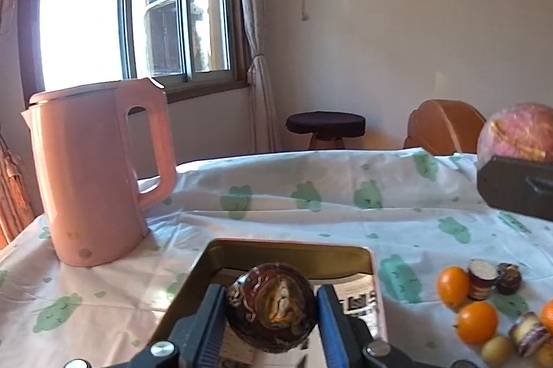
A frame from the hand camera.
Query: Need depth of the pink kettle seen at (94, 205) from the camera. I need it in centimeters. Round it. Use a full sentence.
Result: Relative to the camera, the pink kettle seen at (94, 205) sits at a depth of 30 cm.
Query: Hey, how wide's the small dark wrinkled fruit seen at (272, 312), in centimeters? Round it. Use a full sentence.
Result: The estimated width of the small dark wrinkled fruit seen at (272, 312) is 3 cm.
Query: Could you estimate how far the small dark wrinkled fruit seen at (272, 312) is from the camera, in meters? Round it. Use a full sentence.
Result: The small dark wrinkled fruit seen at (272, 312) is at a depth of 0.10 m.
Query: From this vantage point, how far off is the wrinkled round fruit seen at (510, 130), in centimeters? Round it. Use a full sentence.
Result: In this image, the depth of the wrinkled round fruit seen at (510, 130) is roughly 7 cm.
